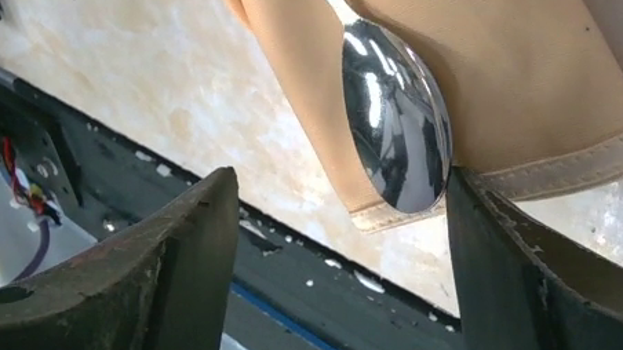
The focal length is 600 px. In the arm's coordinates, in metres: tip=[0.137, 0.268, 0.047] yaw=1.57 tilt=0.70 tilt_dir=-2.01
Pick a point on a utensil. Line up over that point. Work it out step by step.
Utensil: at (396, 112)
Going straight down, the gripper lands at: (369, 155)
Offset right in the picture: about 0.007 m
Offset up in the picture: about 0.016 m
Picture right, in the arm's axes = (cos(yaw), sin(yaw)) = (cos(1.57), sin(1.57)) = (0.001, 1.000)
Picture up, in the arm's axes = (-sin(yaw), cos(yaw)) = (-1.000, 0.001)
Move = offset right * picture right + offset up * picture up = 0.007 * (0.001, 1.000) + 0.016 * (-1.000, 0.001) = (-0.016, 0.007) m
Target = tip + move = (0.137, 0.268) + (-0.016, 0.007) = (0.121, 0.275) m
Distance to move = sqrt((-0.016)^2 + 0.007^2) = 0.017 m
Lined up already (within 0.02 m)? 0.017 < 0.02, so yes
